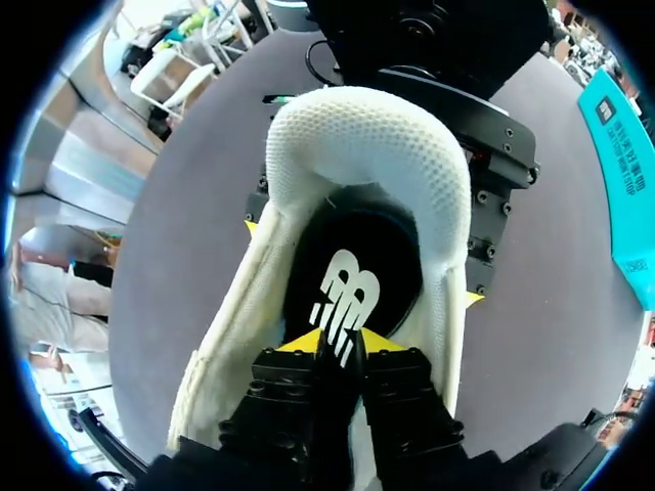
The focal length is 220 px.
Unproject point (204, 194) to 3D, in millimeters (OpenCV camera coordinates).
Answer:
(-135, -56, 175)

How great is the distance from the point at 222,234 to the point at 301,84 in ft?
0.606

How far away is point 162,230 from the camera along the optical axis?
178 millimetres

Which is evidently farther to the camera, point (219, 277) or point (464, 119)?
point (219, 277)

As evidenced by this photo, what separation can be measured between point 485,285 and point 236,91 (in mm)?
330

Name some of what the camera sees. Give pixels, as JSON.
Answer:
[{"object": "black insole", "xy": [353, 257]}]

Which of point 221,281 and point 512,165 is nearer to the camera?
point 512,165

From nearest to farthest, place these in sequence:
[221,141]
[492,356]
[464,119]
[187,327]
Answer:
[464,119] → [492,356] → [187,327] → [221,141]

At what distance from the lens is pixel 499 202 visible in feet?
0.238

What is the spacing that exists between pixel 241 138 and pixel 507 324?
29.1 centimetres

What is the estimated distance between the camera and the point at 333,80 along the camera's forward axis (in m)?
0.079

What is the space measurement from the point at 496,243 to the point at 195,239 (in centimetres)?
22.3

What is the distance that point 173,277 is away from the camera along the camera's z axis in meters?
0.165

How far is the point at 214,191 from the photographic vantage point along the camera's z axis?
0.173 metres

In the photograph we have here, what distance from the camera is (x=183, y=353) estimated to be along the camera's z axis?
0.151 m

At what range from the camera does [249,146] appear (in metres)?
0.177

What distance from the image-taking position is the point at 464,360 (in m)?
0.122

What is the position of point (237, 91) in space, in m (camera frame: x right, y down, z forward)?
(-0.138, -0.213, 0.203)
